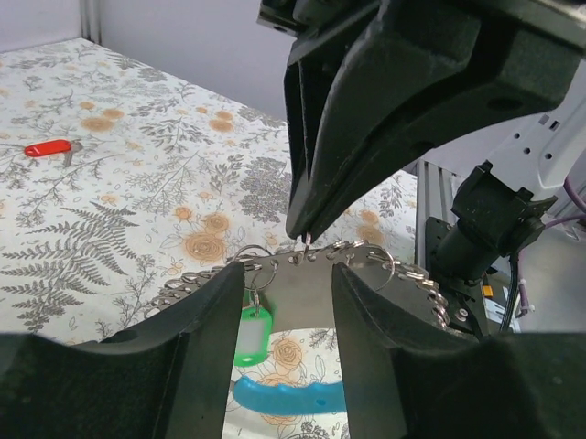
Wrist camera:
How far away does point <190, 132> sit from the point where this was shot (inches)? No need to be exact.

22in.

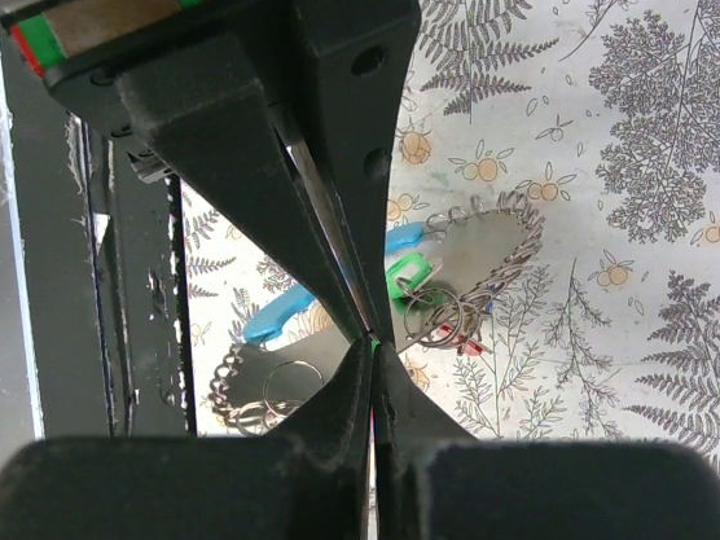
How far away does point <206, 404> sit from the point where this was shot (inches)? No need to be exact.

14in.

